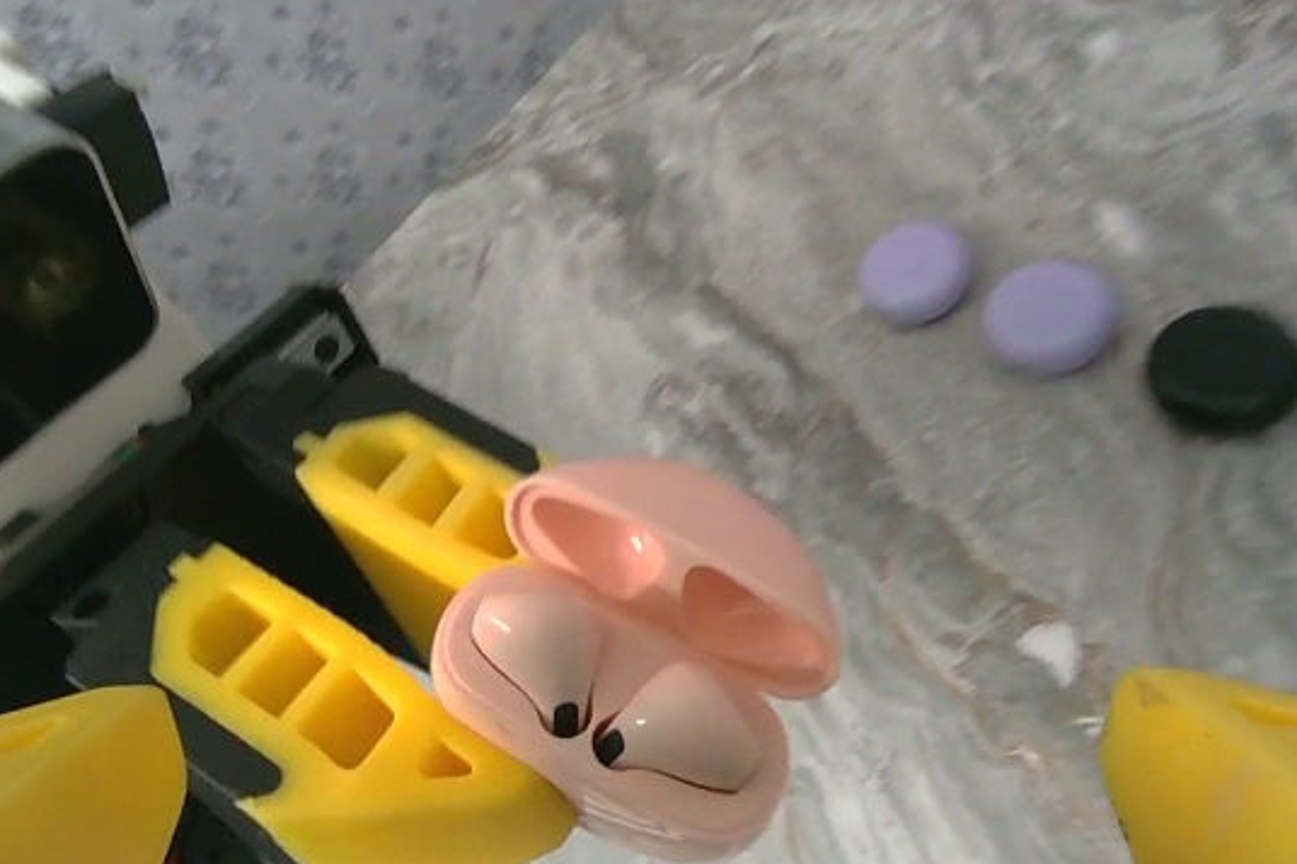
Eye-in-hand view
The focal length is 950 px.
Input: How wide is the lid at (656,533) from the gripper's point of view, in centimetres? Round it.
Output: 2
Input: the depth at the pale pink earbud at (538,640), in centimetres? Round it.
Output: 12
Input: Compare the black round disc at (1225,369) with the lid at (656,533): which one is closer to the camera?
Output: lid
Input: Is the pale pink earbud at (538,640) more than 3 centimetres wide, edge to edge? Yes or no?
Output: No.
